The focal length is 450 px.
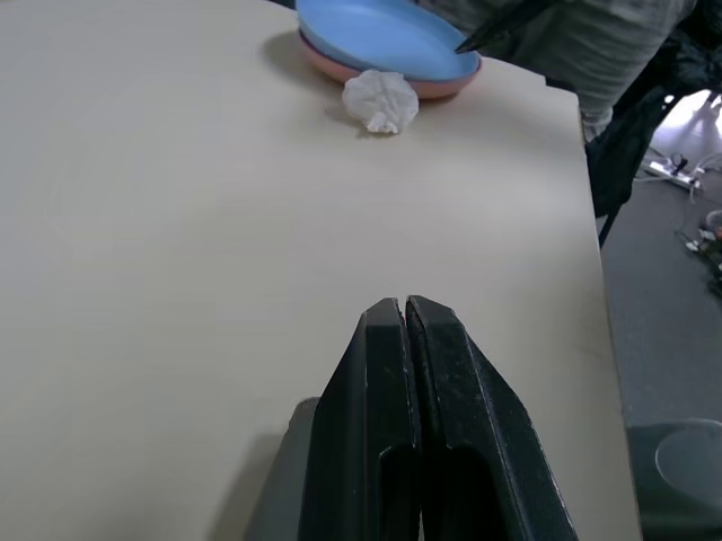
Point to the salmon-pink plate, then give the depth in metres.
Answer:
(340, 65), 0.384 metres

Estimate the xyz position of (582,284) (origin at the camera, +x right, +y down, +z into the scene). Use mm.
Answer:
(133, 7, 267)

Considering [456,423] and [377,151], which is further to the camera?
[377,151]

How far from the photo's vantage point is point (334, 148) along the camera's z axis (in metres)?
0.33

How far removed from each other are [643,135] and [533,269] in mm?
867

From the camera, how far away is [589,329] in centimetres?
24.1

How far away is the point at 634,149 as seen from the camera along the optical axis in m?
0.93

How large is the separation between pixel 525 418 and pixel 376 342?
0.03m

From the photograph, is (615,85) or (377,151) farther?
(615,85)

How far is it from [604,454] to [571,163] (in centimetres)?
26.6

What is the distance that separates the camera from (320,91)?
1.295ft

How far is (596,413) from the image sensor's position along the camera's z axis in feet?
0.66

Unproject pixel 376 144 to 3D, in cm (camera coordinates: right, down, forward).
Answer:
(1.1, -9.9, 34.5)

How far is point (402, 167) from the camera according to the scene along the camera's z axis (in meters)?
0.33

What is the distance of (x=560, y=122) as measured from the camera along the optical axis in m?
0.44

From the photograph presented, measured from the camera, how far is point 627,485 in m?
0.18
